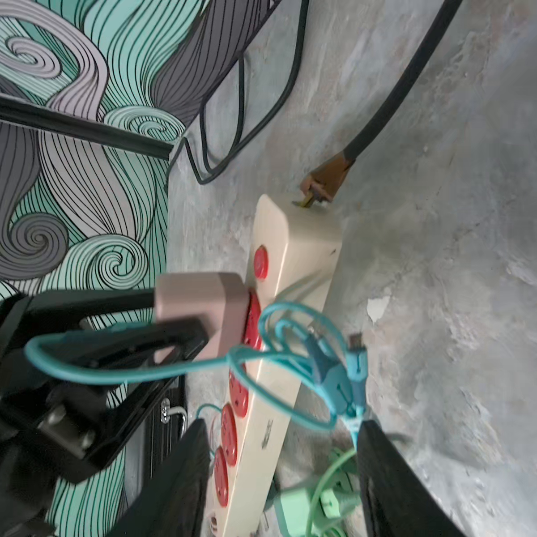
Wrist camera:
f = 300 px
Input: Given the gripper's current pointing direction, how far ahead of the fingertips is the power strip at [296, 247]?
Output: Approximately 67 millimetres.
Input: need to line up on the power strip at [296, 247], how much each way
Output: 7 millimetres to the right, 32 millimetres up.
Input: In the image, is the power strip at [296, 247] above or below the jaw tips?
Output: Above.
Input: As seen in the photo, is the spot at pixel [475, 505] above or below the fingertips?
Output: Below.
